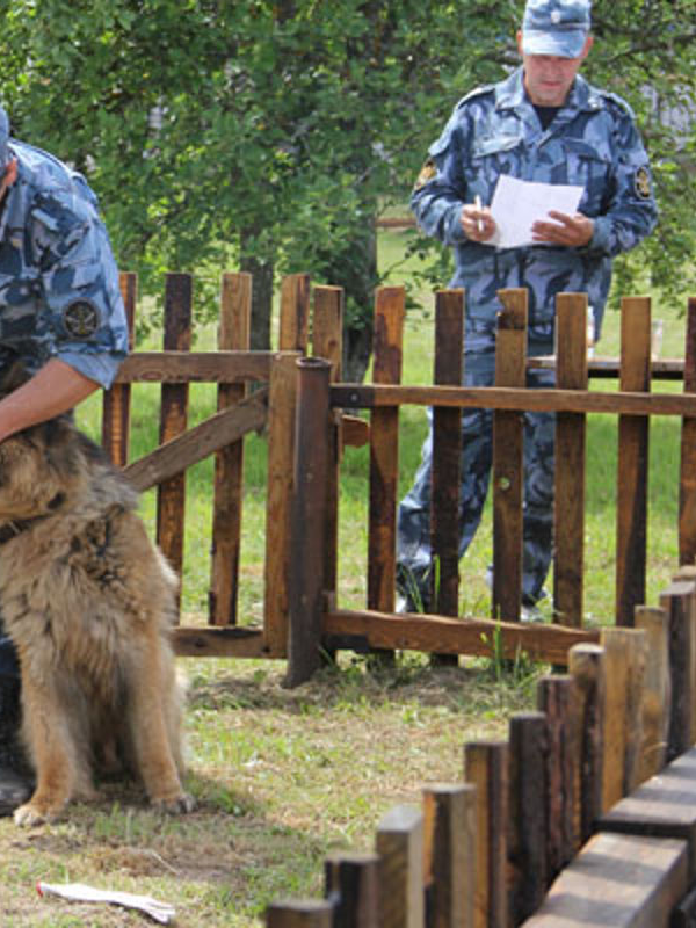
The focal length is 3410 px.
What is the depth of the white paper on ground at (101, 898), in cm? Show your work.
Edge pixels: (39, 882), (177, 915)
Physical span ≈ 30.7 cm
Apparent span = √((177 − 39)² + (915 − 882)²) = 142 px
Distance = focal length × physical span / apparent span = 3410 × 30.7 / 142 = 737.2 cm
